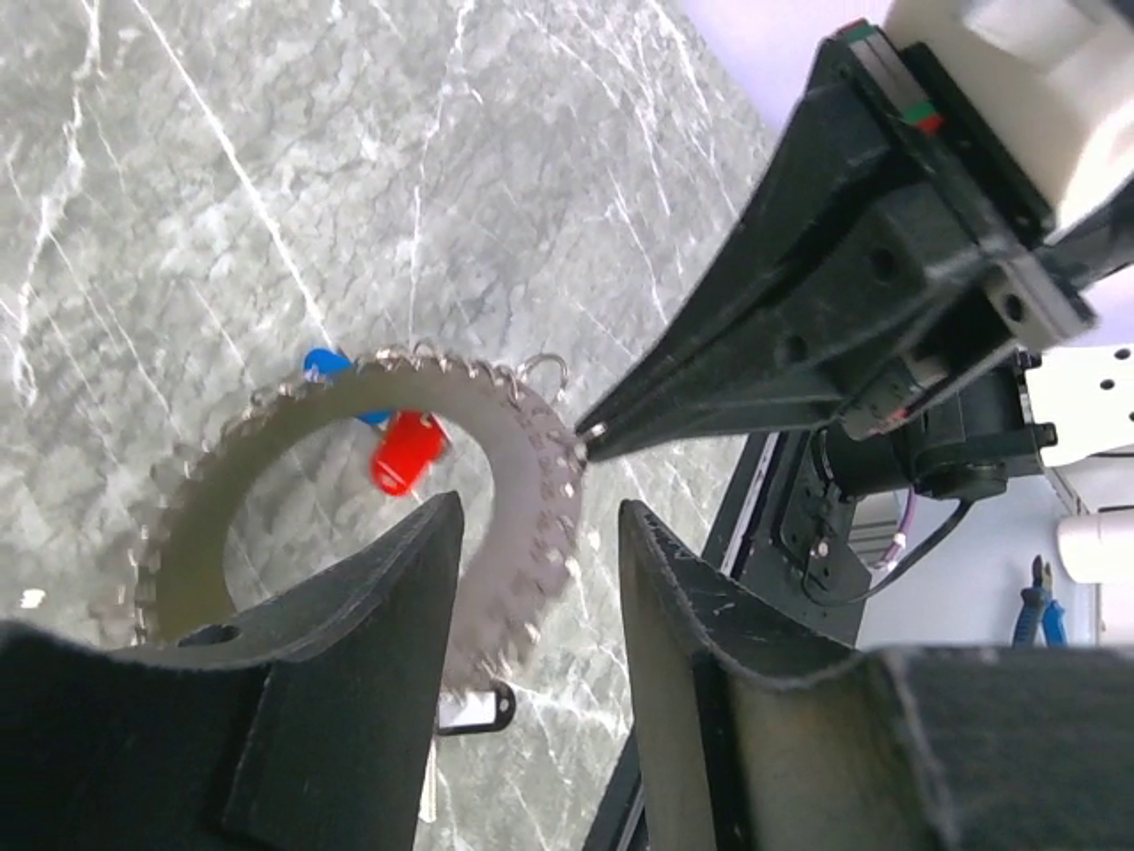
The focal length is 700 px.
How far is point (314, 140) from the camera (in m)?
0.330
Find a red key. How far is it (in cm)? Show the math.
Location: (415, 442)
Edges: (384, 433), (424, 468)
Span in the image = √((424 - 384)² + (468 - 433)²) = 53 px
Real span ≈ 2.3 cm
Distance from the camera = focal length × real span / span in the image = 700 × 2.3 / 53 = 30.4 cm
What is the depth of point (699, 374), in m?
0.187
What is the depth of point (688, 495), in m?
0.432
